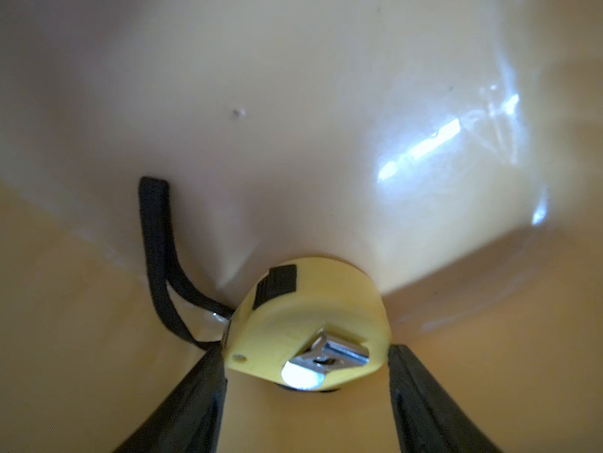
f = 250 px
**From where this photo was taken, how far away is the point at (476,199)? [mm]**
About 84 millimetres.

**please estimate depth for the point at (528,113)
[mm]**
About 68 millimetres.

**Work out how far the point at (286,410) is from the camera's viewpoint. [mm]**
About 112 millimetres.

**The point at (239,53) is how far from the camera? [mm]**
About 62 millimetres.

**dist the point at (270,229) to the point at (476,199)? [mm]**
About 70 millimetres.

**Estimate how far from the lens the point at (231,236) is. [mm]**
About 92 millimetres.

